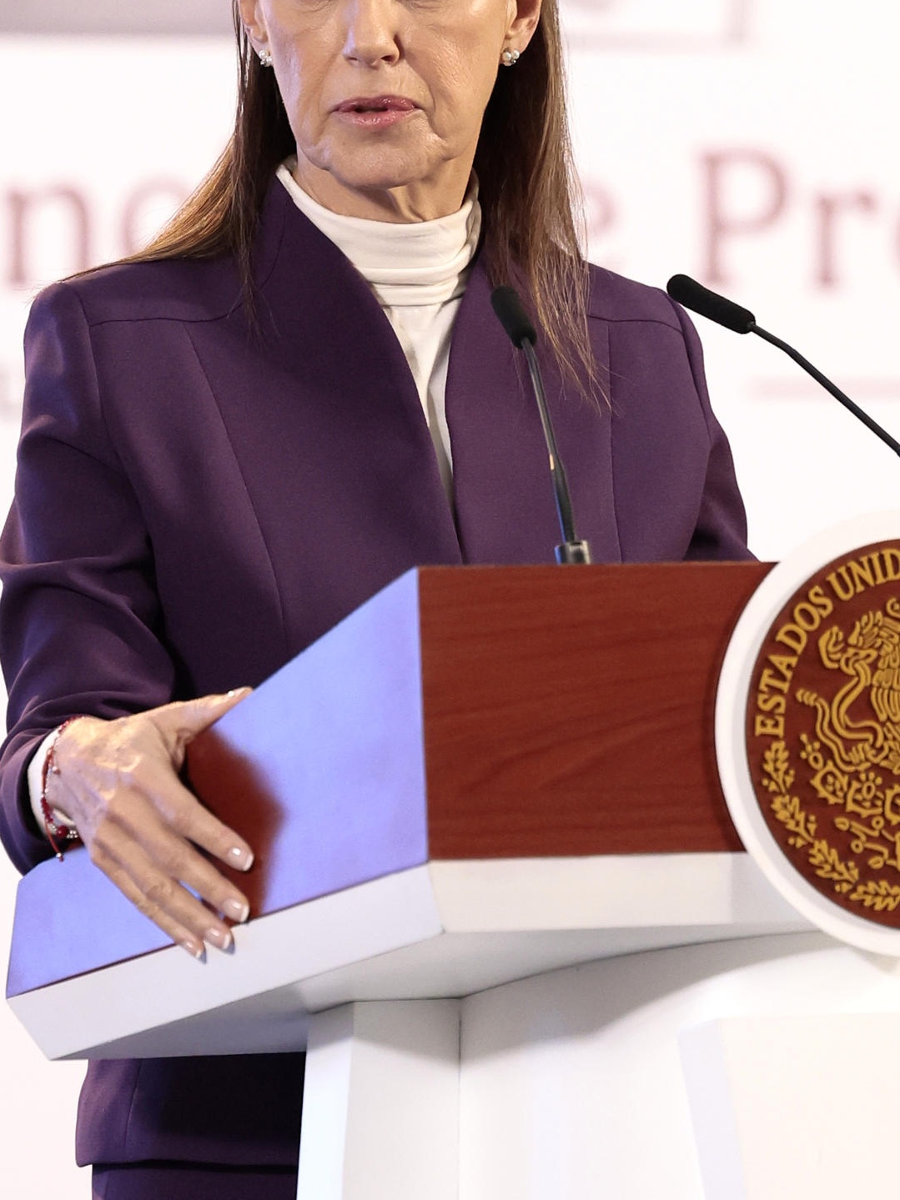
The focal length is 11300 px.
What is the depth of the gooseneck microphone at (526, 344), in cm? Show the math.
Opposite edges: (504, 285), (577, 564)
True size across the line of sight ≈ 14.8 cm
Apparent size = sqrt((577 - 504)^2 + (564 - 285)^2) = 288 px
Depth = focal length * true size / apparent size = 11300 * 14.8 / 288 = 580.7 cm
